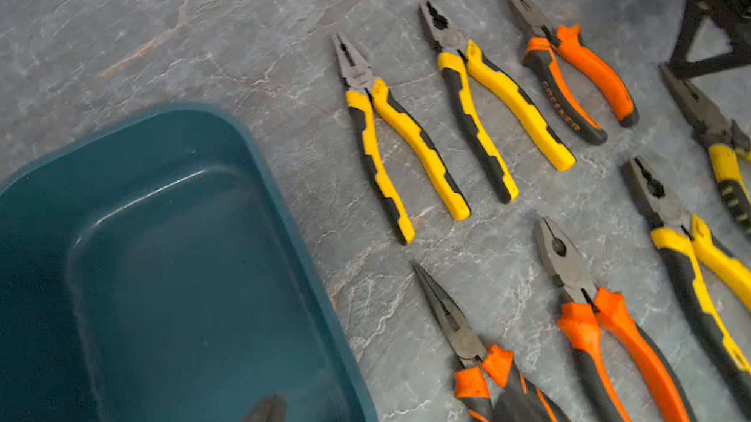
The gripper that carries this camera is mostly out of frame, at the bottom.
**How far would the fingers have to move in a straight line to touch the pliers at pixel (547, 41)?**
Around 0.319 m

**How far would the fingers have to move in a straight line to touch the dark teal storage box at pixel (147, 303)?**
Around 0.236 m

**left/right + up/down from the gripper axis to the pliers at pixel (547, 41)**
0.136 m to the right; 0.036 m up

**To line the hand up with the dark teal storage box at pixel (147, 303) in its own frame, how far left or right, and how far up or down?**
0.155 m to the left; 0.100 m down

